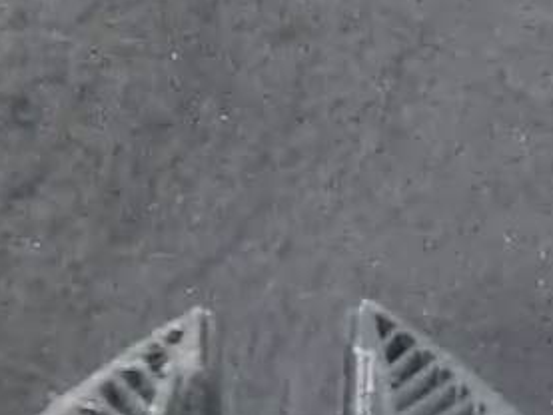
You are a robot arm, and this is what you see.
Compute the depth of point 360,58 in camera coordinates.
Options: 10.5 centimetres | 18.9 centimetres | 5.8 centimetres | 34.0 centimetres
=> 18.9 centimetres
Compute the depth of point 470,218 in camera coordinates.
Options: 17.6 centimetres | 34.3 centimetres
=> 17.6 centimetres
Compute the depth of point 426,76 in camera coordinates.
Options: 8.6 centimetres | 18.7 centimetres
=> 18.7 centimetres
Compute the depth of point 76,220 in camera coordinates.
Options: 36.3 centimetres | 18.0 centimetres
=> 18.0 centimetres
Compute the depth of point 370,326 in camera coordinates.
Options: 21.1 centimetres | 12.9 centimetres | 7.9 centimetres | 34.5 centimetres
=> 12.9 centimetres
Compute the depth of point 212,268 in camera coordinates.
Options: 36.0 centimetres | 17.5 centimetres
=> 17.5 centimetres
